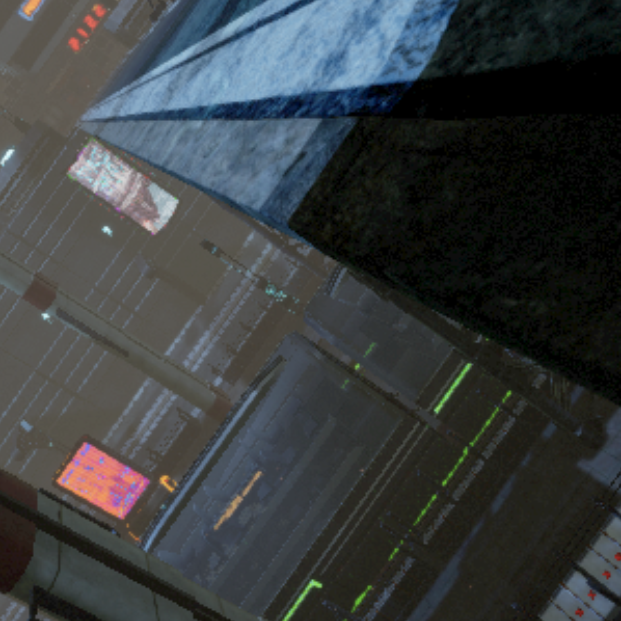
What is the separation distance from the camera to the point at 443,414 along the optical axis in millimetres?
17731

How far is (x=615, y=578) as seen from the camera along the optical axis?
13.7 meters

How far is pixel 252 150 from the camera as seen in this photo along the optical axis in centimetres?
192

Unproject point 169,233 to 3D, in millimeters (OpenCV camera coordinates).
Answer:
(-8446, -4639, 38274)

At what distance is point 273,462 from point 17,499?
799cm

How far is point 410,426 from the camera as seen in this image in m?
17.5

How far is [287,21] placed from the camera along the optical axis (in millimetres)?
2715

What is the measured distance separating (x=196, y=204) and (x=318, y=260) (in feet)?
36.9

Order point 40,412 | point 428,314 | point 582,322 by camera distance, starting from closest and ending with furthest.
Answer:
1. point 582,322
2. point 428,314
3. point 40,412

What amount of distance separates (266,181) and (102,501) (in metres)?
36.5

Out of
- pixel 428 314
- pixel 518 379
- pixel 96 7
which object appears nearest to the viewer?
pixel 428 314

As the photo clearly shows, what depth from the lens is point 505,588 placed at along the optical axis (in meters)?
15.7

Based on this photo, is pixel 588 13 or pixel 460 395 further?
pixel 460 395

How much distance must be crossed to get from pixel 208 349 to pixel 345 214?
34.4 meters

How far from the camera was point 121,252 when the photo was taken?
37.4 m

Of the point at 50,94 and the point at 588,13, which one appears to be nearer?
the point at 588,13

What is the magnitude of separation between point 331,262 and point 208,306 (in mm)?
11451

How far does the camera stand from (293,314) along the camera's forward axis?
29.7m

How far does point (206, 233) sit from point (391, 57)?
1507 inches

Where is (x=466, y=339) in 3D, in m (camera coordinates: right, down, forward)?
(2.88, 0.44, 13.92)

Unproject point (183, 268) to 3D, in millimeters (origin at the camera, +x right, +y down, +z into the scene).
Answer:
(-7717, -2609, 39196)

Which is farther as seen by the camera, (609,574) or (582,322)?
(609,574)

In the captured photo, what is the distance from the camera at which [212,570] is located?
683 inches
